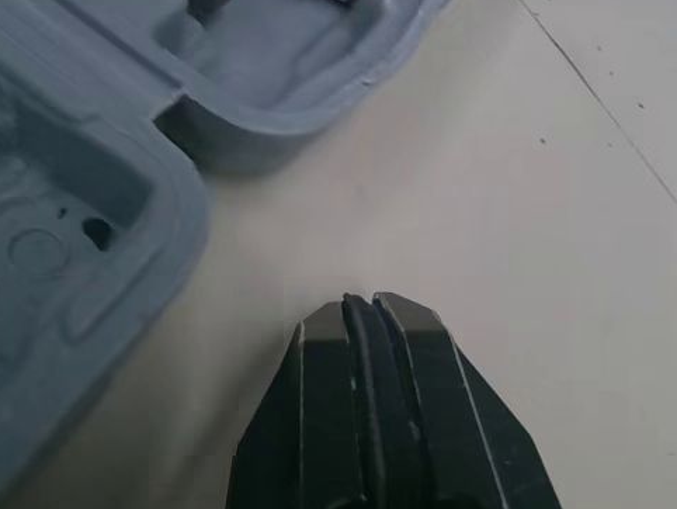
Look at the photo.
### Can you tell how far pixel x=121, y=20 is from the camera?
89 mm

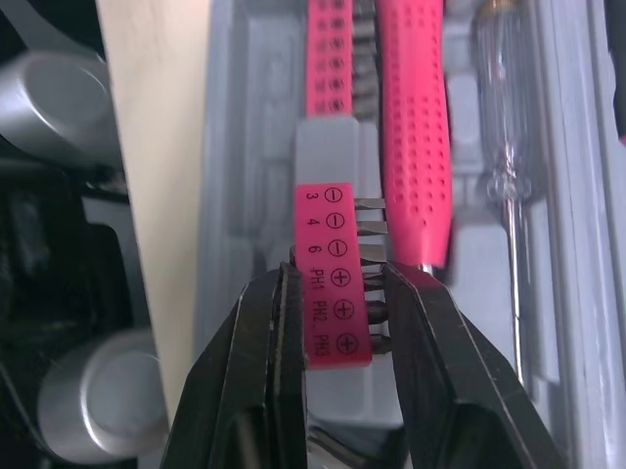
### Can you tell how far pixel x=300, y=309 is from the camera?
74 mm

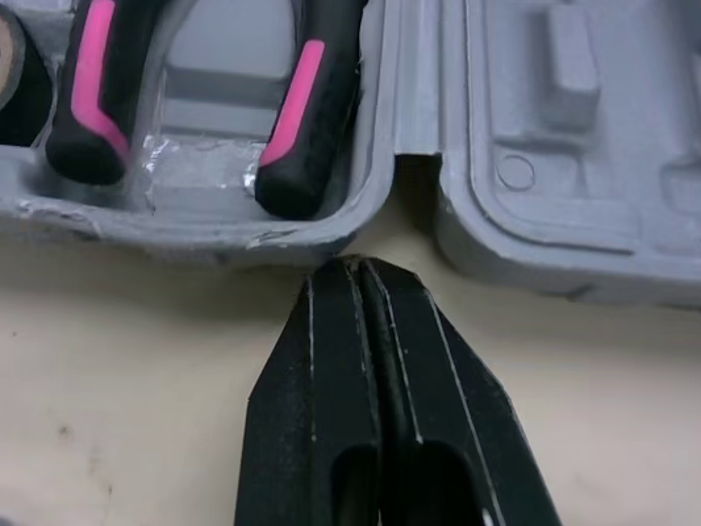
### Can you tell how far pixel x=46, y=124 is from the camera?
98 mm

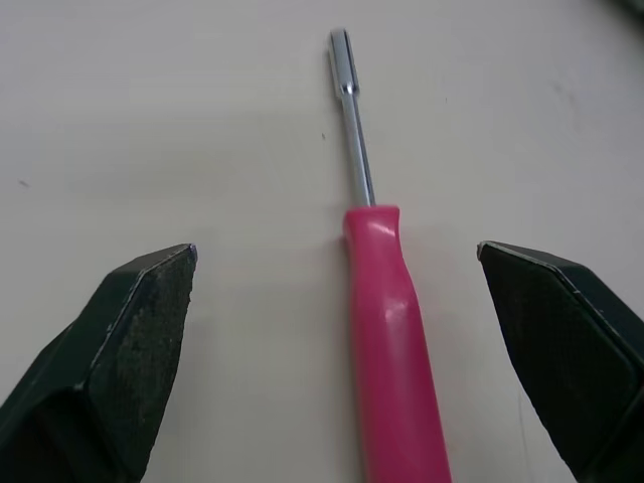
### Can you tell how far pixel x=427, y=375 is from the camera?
111 mm

